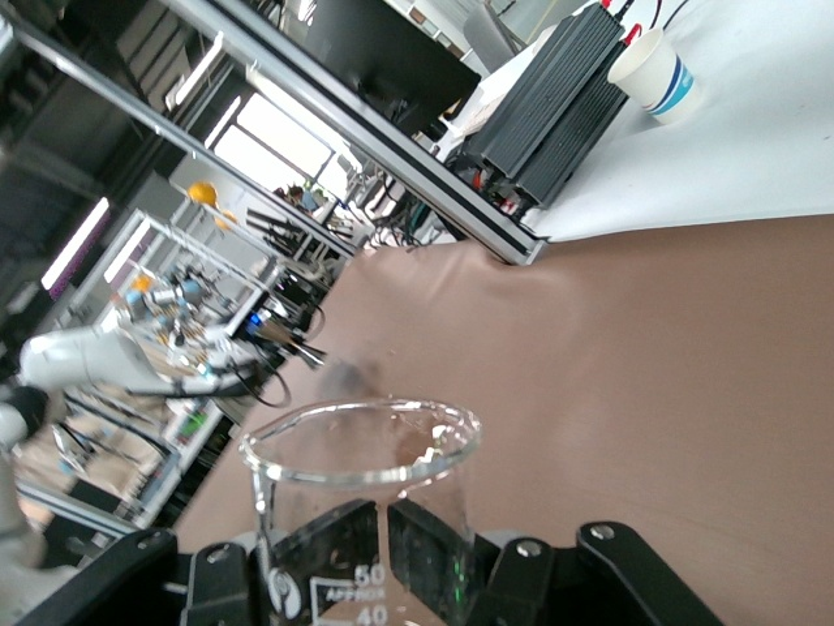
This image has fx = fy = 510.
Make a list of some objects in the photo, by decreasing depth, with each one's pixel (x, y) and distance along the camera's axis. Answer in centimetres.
1. black computer monitor: [407, 76], 99.3 cm
2. black metal power supply: [563, 102], 67.9 cm
3. white paper cup: [648, 71], 52.8 cm

